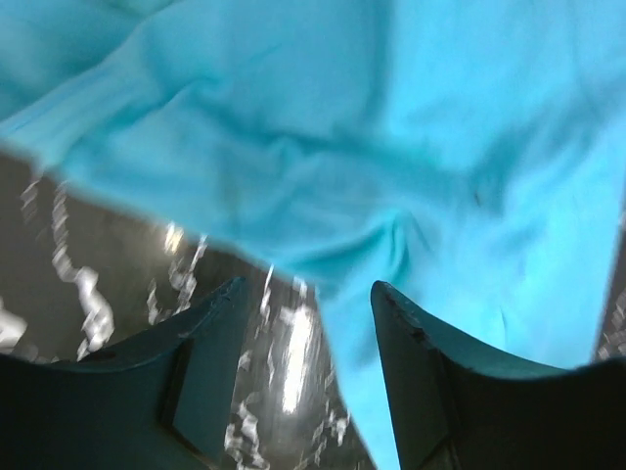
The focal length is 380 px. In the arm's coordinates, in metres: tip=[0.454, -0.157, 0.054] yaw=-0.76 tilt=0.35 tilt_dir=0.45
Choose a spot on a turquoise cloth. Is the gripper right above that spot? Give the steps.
Turquoise cloth: at (428, 147)
Where the gripper would land: (303, 253)
Gap right in the picture ≈ 0.056 m
Gap up in the picture ≈ 0.043 m
Picture right, in the arm's axes = (cos(yaw), sin(yaw)) = (cos(-0.76), sin(-0.76)) = (0.725, -0.689)
Picture up, in the arm's axes = (-sin(yaw), cos(yaw)) = (0.689, 0.725)
Move = gap right * picture right + gap up * picture up = 0.056 * (0.725, -0.689) + 0.043 * (0.689, 0.725) = (0.070, -0.007) m
Target = tip + move = (0.454, -0.157) + (0.070, -0.007) = (0.524, -0.164) m
Distance to move = sqrt(0.070^2 + (-0.007)^2) = 0.070 m
Lined up (within 0.02 m)? 0.070 >= 0.02, so no
